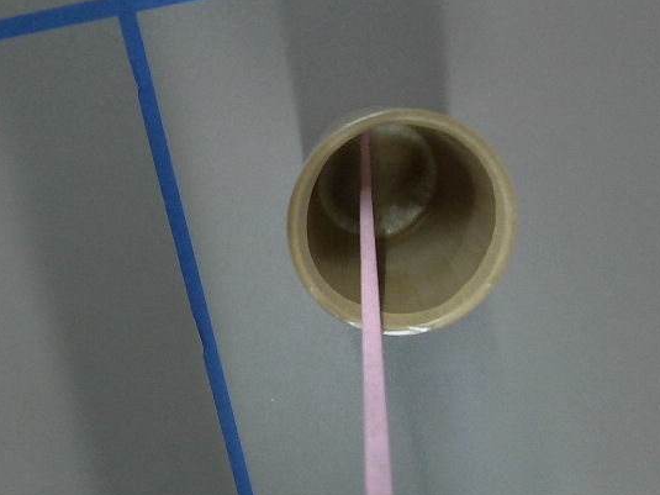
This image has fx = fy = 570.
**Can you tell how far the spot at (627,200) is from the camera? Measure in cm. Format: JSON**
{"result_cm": 33.0}

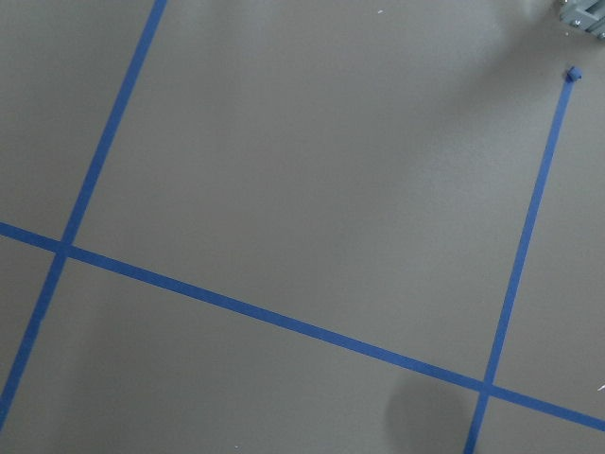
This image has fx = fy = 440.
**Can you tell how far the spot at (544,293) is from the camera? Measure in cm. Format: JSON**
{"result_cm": 42.8}

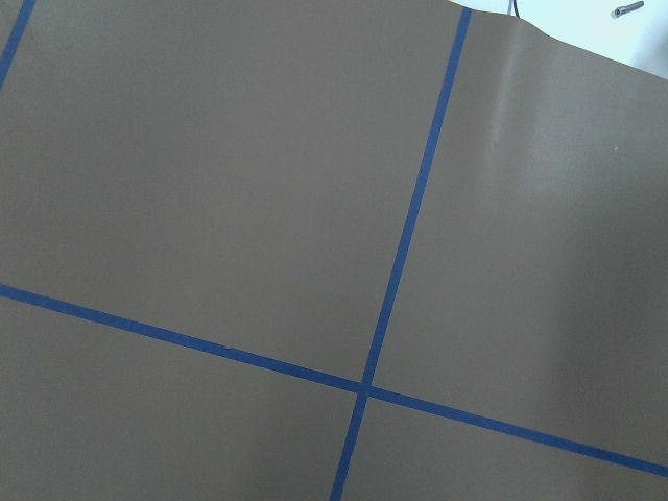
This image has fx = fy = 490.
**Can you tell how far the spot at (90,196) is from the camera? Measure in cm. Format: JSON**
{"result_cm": 44.0}

